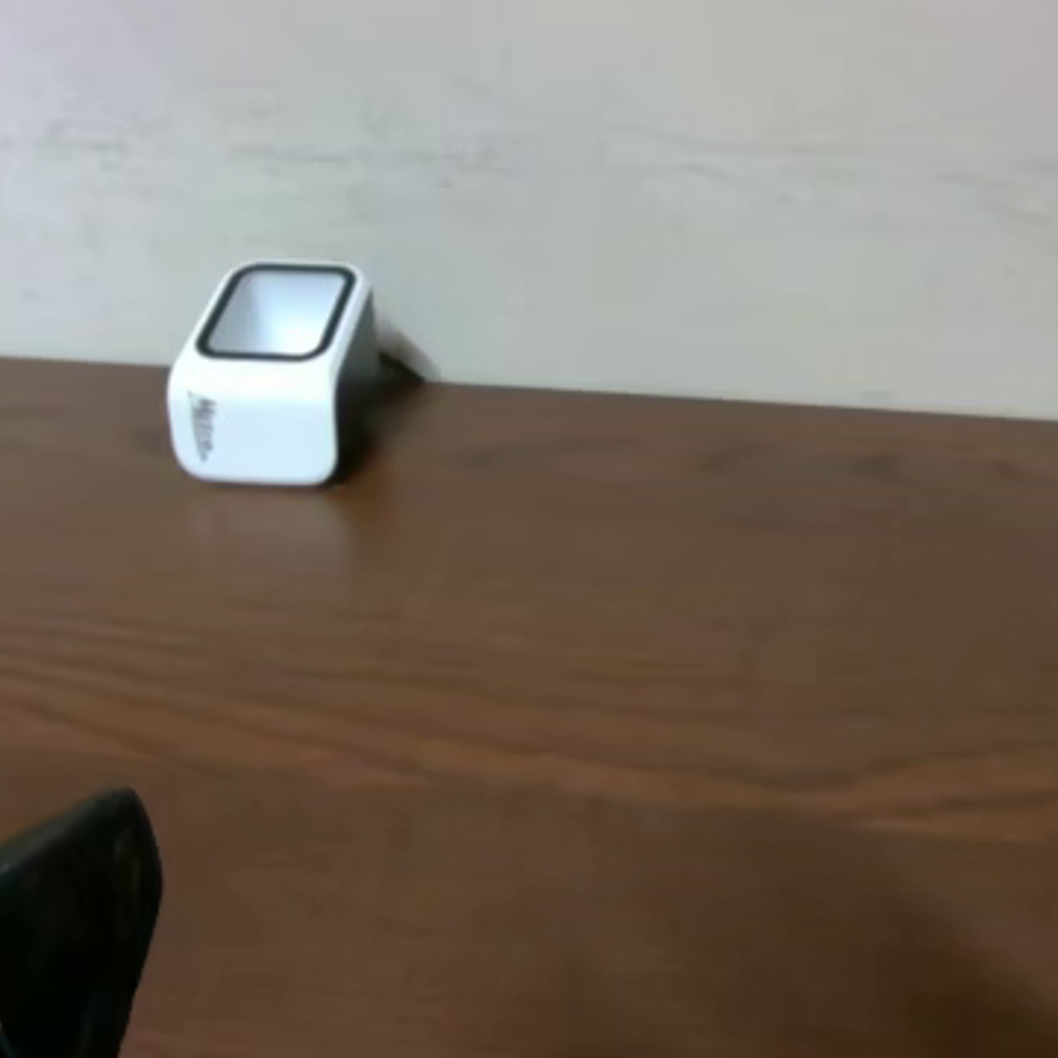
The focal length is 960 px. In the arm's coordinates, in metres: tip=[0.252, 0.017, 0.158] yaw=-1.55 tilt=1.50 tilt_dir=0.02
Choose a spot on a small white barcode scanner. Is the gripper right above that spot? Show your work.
Small white barcode scanner: pixel (280, 362)
Where the gripper would land: below the image
Offset right in the image: about -0.173 m
Offset up in the image: about 0.391 m
Image right, in the arm's axes = (cos(yaw), sin(yaw)) = (cos(-1.55), sin(-1.55)) = (0.021, -1.000)
Image up, in the arm's axes = (-sin(yaw), cos(yaw)) = (1.000, 0.021)
Move = offset right * image right + offset up * image up = -0.173 * (0.021, -1.000) + 0.391 * (1.000, 0.021) = (0.387, 0.181) m
Target = tip + move = (0.252, 0.017) + (0.387, 0.181) = (0.639, 0.198) m
Length of the move = sqrt(0.387^2 + 0.181^2) = 0.427 m
Lined up (within 0.02 m)? 0.427 >= 0.02, so no
